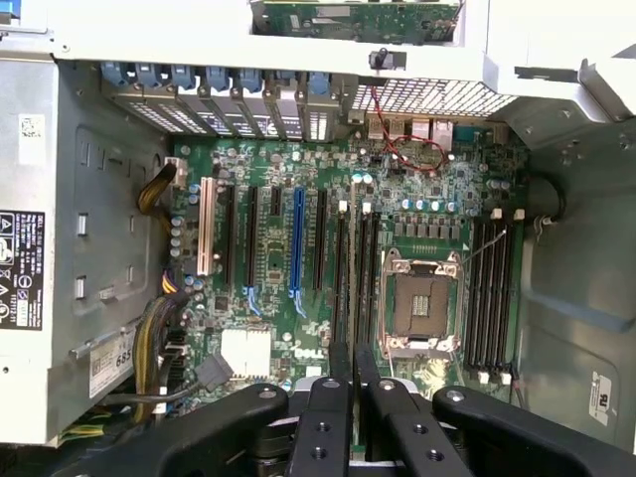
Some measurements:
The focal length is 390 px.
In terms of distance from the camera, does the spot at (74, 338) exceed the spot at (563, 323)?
nope

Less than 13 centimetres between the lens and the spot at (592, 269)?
nope

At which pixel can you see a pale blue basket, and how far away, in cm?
The camera can't see the pale blue basket from here.

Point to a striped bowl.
I don't see a striped bowl.

